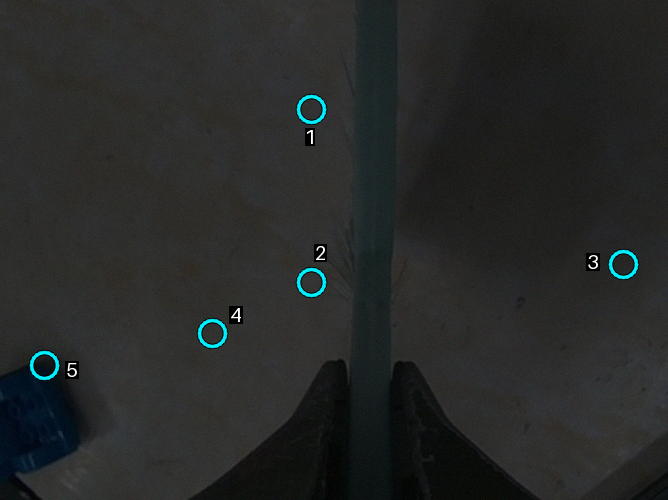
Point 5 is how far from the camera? roughly 42.4 cm
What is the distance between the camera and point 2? roughly 33.0 cm
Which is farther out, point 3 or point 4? point 4
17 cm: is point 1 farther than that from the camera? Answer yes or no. yes
